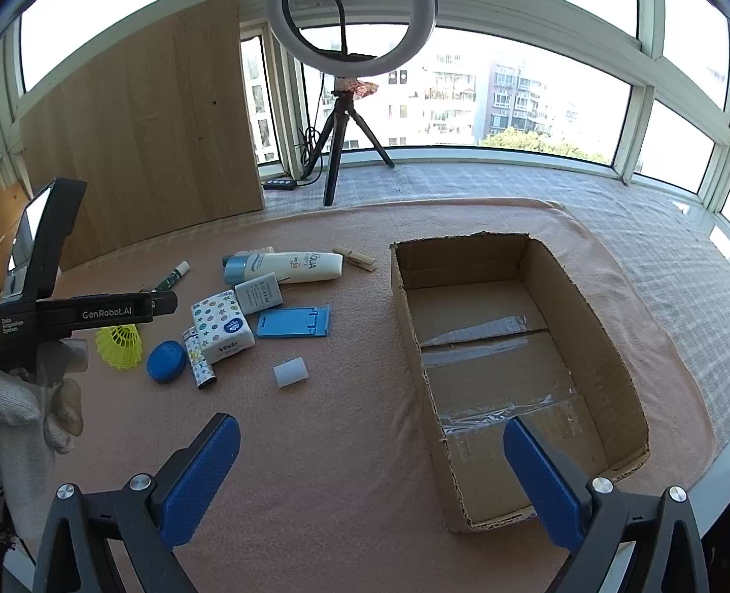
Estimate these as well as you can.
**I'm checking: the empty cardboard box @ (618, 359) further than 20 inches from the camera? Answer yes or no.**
no

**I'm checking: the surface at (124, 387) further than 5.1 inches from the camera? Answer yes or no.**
yes

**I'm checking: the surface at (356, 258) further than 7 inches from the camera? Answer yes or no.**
yes

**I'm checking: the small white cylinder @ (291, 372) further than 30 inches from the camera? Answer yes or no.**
no

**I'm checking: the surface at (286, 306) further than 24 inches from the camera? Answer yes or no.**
no

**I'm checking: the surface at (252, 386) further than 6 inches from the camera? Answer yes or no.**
yes

